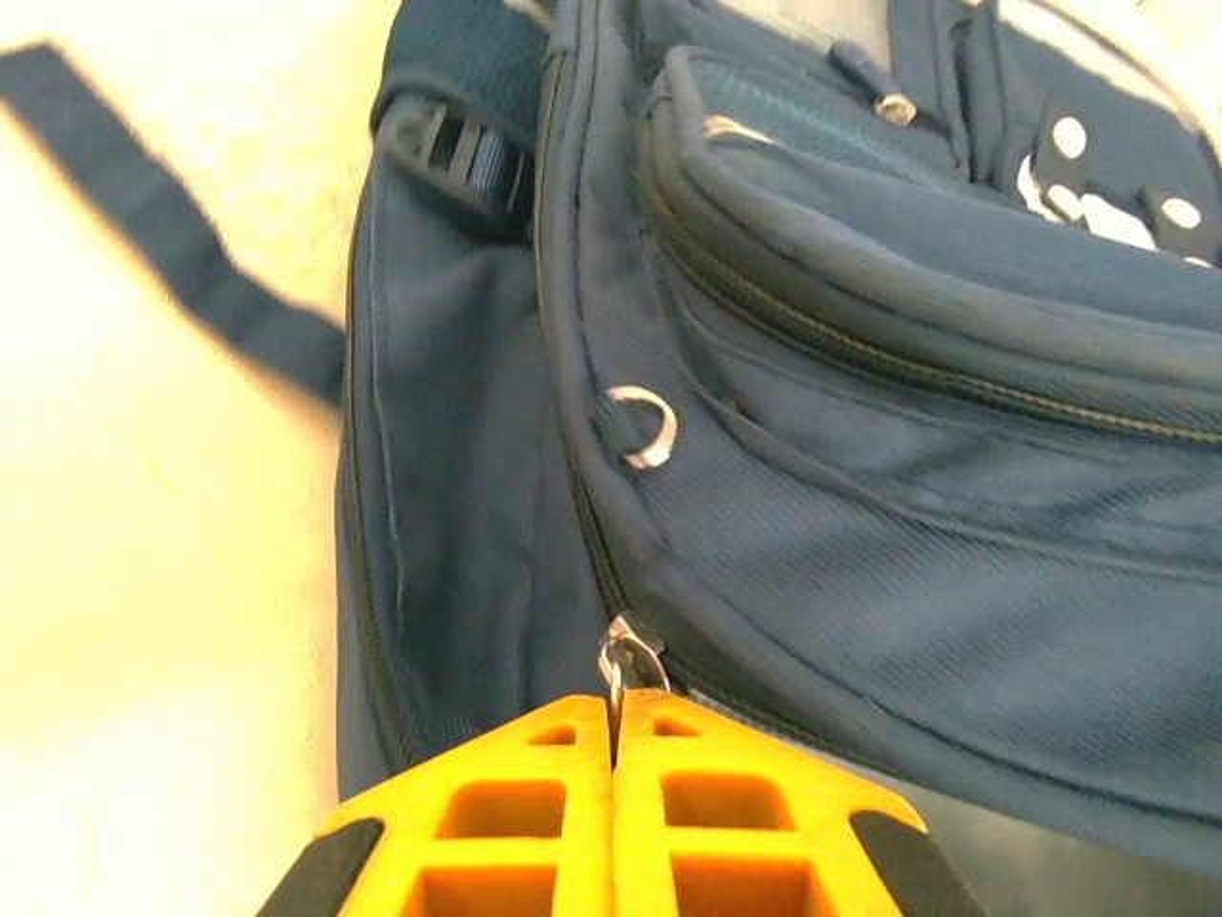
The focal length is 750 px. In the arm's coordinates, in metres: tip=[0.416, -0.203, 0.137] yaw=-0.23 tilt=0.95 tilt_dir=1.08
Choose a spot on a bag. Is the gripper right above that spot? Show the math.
Bag: at (862, 572)
Going straight down, the gripper lands at: (457, 768)
Gap right in the image ~ 0.027 m
Gap up in the image ~ 0.017 m
Image right, in the arm's axes = (cos(yaw), sin(yaw)) = (cos(-0.23), sin(-0.23)) = (0.974, -0.228)
Image up, in the arm's axes = (-sin(yaw), cos(yaw)) = (0.228, 0.974)
Move = gap right * image right + gap up * image up = 0.027 * (0.974, -0.228) + 0.017 * (0.228, 0.974) = (0.030, 0.010) m
Target = tip + move = (0.416, -0.203) + (0.030, 0.010) = (0.446, -0.193) m
Distance to move = sqrt(0.030**2 + 0.010**2) = 0.032 m
Lined up (within 0.02 m)? 0.032 >= 0.02, so no
